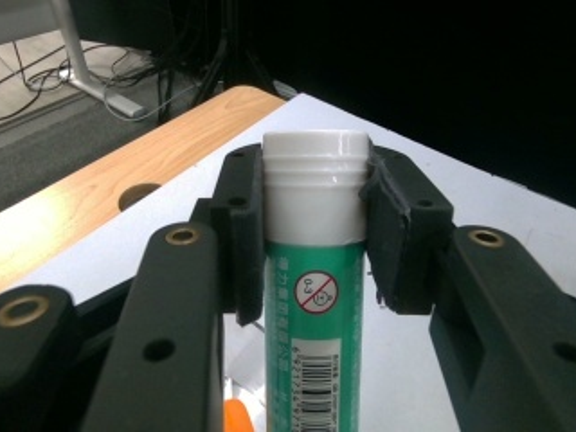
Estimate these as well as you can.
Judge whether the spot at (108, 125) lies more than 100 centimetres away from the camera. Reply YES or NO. YES.
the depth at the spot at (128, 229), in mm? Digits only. 324
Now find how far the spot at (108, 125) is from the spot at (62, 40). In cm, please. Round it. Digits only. 76
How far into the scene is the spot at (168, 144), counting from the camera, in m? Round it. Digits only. 0.44
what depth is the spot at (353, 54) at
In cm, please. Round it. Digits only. 108
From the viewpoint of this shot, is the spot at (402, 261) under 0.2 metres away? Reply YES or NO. YES.
